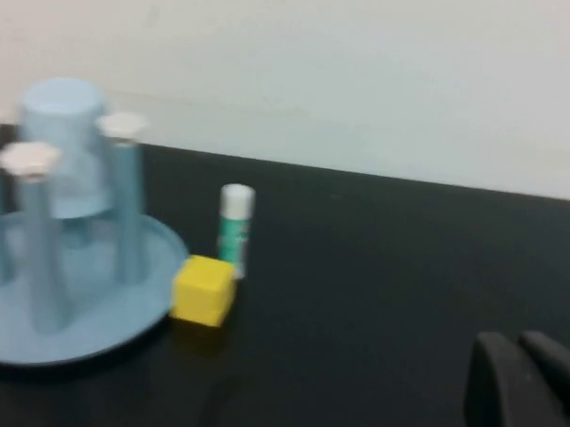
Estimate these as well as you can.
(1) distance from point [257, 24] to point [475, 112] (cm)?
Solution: 25.9 cm
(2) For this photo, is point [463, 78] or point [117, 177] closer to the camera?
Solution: point [117, 177]
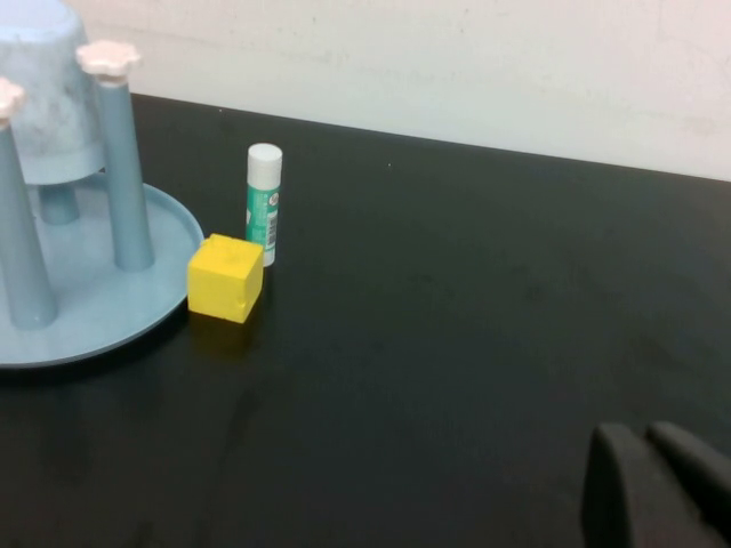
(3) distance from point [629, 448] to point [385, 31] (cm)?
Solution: 55.6 cm
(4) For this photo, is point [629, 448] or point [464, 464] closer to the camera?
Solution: point [629, 448]
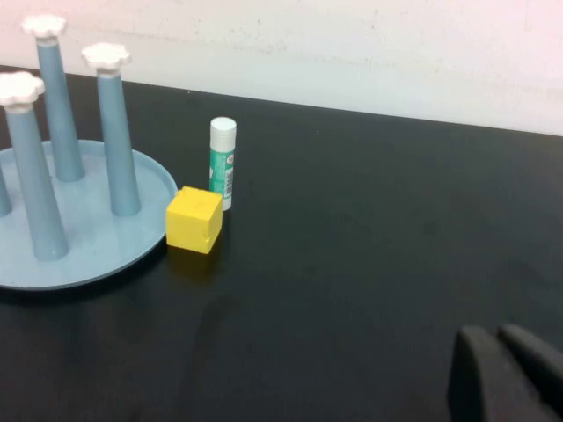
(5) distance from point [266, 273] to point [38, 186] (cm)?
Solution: 17.1 cm
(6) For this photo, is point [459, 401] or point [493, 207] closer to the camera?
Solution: point [459, 401]
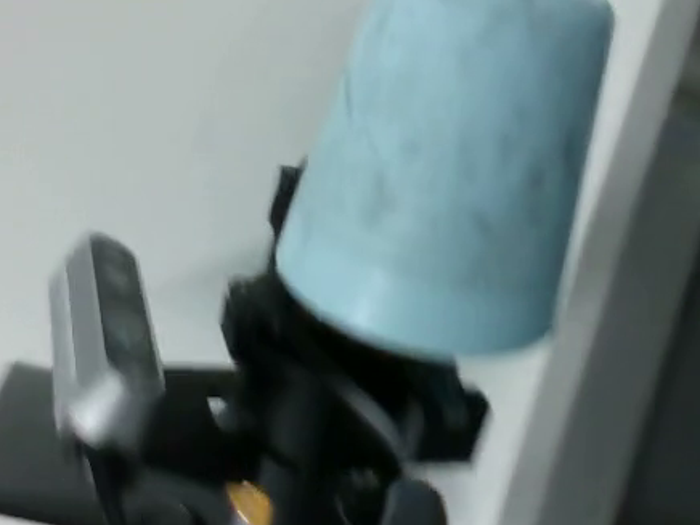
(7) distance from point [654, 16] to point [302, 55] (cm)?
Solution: 38.4 cm
